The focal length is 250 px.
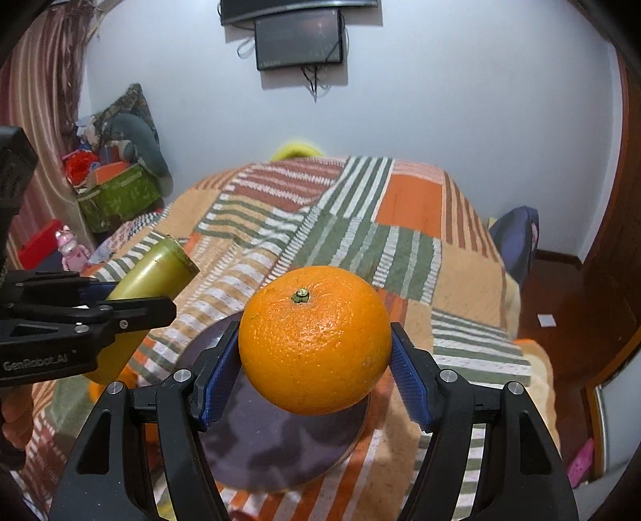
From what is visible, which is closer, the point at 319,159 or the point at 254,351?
the point at 254,351

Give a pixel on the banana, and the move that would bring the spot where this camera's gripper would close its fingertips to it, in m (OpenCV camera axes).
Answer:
[156, 276], offset (-0.095, -0.030, -0.002)

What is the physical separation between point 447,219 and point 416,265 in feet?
0.498

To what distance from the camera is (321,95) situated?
95.8 cm

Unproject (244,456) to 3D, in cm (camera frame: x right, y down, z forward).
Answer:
(-5.7, 15.7, 15.4)

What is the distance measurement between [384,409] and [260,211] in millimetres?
360

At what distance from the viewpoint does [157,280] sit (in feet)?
0.417

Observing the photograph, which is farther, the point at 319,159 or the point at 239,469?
the point at 319,159

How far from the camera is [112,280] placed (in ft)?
1.039

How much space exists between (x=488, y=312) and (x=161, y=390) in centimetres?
37.6

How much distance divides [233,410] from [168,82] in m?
1.607

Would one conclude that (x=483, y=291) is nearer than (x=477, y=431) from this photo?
No

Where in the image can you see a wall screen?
(301,38)

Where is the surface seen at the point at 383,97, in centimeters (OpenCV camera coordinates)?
(31.7, -76.7, 90.7)

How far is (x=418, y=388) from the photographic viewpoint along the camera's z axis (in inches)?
2.73

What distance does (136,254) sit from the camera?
36.9 centimetres

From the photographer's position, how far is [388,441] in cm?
15.8

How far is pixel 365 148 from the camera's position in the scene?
1.089 metres

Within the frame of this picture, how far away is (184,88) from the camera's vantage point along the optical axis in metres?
0.982
